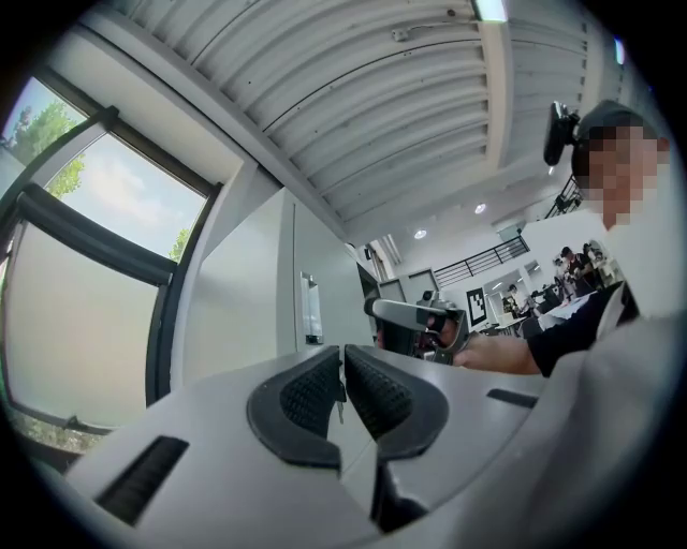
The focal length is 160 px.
the handle @ (309,311) depth value: 227mm
distance from camera to point (470,187): 1280mm
depth at point (349,135): 1030mm
distance between the handle @ (309,311) and point (273,264): 84mm
less depth (point (420,169) vs point (264,139)): Point (264,139)
camera-to-point (273,264) distance: 208mm
